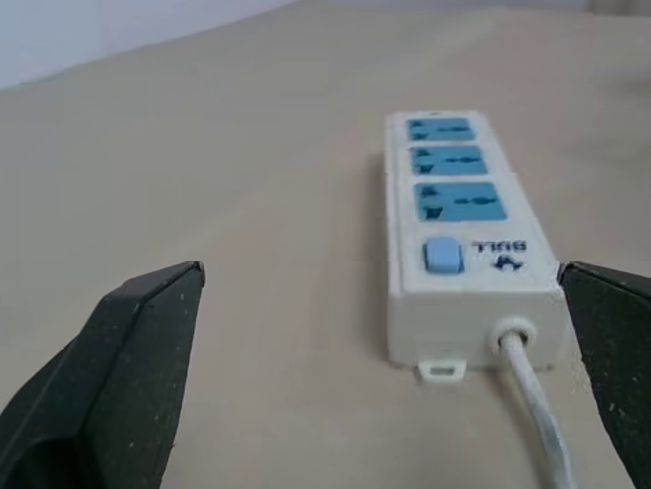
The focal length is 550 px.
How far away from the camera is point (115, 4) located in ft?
1.980

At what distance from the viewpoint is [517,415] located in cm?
16.4

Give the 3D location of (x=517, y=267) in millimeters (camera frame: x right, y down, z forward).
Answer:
(60, 7, 170)

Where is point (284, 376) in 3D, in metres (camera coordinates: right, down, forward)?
(-0.014, 0.045, 0.187)

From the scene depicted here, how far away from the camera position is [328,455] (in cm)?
15.8

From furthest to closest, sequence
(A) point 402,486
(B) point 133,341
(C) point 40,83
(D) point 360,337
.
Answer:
(C) point 40,83
(D) point 360,337
(A) point 402,486
(B) point 133,341

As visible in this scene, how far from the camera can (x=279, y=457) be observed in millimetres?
159

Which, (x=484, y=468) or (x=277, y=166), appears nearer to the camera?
(x=484, y=468)

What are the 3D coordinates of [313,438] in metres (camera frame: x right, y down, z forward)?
(-0.004, 0.058, 0.164)

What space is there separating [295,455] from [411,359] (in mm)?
49

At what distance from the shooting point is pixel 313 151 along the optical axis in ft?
1.145

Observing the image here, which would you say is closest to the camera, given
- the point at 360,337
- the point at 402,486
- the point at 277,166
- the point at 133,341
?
the point at 133,341

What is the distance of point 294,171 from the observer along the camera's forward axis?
0.327m

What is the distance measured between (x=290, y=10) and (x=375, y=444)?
0.773 m

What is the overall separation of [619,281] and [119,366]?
7.3 cm

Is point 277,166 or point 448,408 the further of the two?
point 277,166

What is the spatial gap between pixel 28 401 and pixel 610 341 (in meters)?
0.082

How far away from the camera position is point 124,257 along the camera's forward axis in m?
0.257

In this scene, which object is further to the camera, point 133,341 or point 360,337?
point 360,337

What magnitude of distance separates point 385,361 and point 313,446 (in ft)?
0.137

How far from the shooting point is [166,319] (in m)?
0.083

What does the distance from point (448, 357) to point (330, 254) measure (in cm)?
8.8

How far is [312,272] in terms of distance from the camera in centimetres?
23.9
